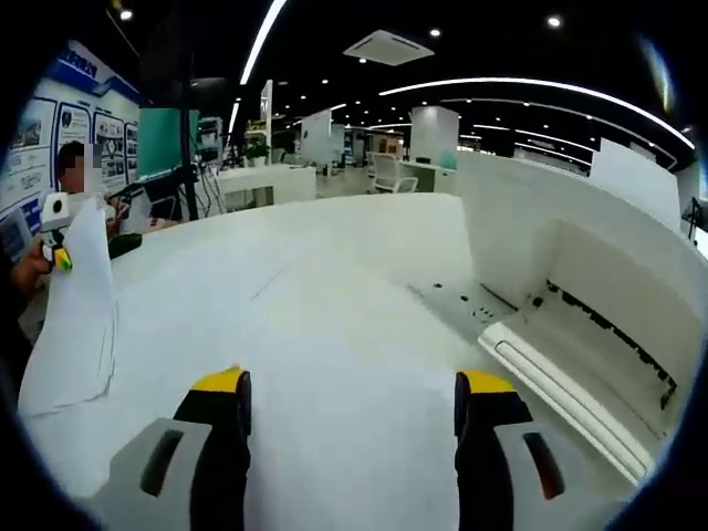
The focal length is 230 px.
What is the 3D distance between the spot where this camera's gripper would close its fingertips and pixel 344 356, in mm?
41

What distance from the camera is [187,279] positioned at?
24.7 cm

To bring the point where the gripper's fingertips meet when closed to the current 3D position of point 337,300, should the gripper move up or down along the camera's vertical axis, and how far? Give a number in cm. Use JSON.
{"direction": "up", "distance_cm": 2.5}

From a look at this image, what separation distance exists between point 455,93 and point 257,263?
18.360 feet

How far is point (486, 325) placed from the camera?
190mm

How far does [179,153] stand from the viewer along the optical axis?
0.627 meters

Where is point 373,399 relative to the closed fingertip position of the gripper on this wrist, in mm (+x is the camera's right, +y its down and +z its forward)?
(2, 28, 3)

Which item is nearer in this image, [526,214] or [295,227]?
[526,214]

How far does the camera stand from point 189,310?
0.195m

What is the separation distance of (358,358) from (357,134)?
562.0cm

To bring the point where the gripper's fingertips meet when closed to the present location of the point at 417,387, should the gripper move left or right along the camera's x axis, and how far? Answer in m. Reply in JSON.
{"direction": "right", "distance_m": 0.032}

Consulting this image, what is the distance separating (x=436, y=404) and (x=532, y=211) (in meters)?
0.154

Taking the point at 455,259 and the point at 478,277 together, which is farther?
the point at 455,259

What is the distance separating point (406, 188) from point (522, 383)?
124.91 inches

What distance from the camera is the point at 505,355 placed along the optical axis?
0.397 ft

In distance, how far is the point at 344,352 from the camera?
0.167 meters

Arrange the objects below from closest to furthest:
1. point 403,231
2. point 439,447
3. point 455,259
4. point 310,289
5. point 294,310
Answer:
point 439,447 < point 294,310 < point 310,289 < point 455,259 < point 403,231

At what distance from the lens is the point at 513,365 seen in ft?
0.375

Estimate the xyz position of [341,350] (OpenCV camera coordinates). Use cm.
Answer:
(-0.9, 6.2, 16.9)

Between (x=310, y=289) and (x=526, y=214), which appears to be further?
(x=310, y=289)

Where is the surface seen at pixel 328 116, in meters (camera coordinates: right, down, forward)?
(-0.248, -1.517, 1.957)

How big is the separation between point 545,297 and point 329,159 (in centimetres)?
236.4

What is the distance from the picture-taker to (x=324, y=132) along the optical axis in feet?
6.819

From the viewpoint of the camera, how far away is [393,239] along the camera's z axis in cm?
37.7

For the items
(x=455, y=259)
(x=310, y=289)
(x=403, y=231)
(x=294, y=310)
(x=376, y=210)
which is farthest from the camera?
(x=376, y=210)

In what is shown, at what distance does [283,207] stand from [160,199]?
1957 millimetres

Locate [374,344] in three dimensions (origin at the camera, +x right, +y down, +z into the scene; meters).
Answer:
(0.017, 0.059, 0.175)
